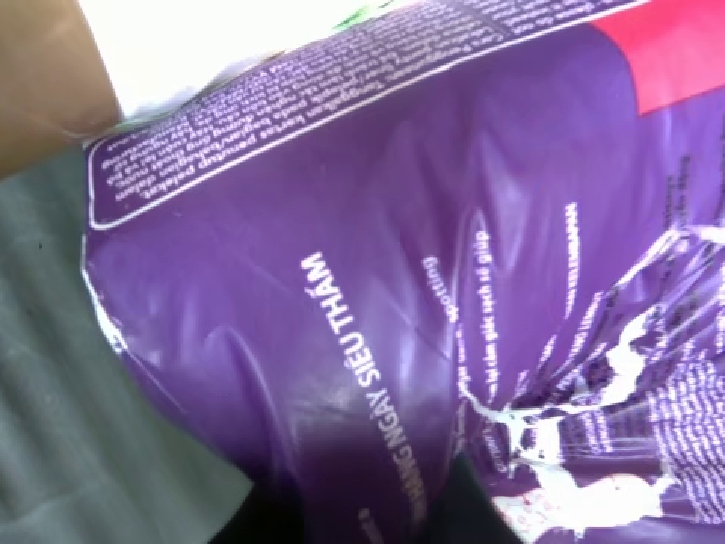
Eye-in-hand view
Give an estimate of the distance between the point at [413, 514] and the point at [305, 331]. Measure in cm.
Estimated: 2.8 cm.
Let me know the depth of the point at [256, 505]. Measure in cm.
Maybe 6.3 cm.
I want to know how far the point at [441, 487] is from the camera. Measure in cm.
Somewhere near 7.1 cm.
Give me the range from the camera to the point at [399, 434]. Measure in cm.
I'd say 7.3 cm.
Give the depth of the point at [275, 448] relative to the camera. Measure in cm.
Roughly 7.2 cm.
